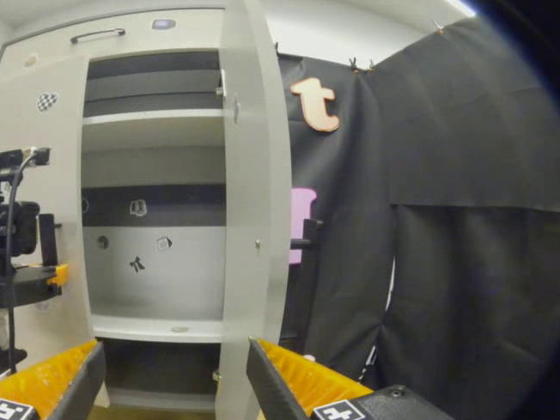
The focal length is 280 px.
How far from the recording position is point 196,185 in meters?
0.603

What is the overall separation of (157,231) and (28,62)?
0.528 metres

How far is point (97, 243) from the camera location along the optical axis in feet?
1.769

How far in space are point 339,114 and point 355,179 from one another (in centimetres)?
22.6

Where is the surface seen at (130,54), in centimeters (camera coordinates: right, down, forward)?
(-21.4, -31.7, 35.1)

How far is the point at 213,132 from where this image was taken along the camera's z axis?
487 millimetres

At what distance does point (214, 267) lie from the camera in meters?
0.613

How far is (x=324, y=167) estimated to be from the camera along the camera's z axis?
0.780m

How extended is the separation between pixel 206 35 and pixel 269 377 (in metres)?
0.527

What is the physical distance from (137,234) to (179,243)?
10.3cm

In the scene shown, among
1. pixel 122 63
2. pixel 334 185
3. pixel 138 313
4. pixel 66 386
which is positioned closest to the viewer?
pixel 66 386

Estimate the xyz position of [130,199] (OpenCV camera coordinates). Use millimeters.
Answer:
(-340, -33, 562)

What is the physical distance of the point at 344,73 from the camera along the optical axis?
0.829 meters

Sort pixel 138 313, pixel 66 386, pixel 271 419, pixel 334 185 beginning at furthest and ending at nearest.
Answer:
pixel 334 185, pixel 138 313, pixel 271 419, pixel 66 386

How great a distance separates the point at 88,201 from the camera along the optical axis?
534 millimetres

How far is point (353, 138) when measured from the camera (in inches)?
32.20

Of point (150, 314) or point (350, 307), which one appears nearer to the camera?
point (150, 314)

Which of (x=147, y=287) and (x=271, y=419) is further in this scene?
(x=147, y=287)

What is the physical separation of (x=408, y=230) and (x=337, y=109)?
1.550ft

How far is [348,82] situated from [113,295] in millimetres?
1025

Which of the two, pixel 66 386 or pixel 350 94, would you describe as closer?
pixel 66 386

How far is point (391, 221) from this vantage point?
848 mm

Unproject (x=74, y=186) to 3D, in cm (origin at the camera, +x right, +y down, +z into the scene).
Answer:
(-24.5, -4.0, 26.6)
